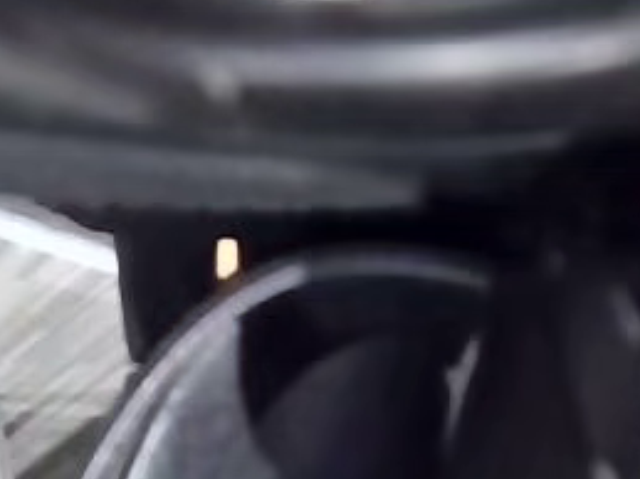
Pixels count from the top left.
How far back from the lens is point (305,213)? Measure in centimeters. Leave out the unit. 7.5
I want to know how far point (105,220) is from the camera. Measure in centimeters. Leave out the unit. 9.4
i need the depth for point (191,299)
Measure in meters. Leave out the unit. 0.100
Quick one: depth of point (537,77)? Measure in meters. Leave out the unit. 0.048
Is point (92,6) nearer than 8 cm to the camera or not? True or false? true
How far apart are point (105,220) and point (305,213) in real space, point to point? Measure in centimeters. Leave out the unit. 3.1
